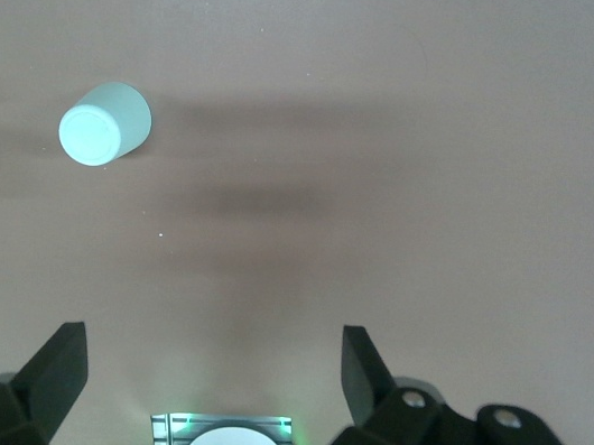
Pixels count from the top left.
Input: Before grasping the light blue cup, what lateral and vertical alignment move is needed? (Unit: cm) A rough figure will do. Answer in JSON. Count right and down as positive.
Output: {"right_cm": -11, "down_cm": -8}
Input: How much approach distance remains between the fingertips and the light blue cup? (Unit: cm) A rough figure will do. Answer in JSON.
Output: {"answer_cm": 23}
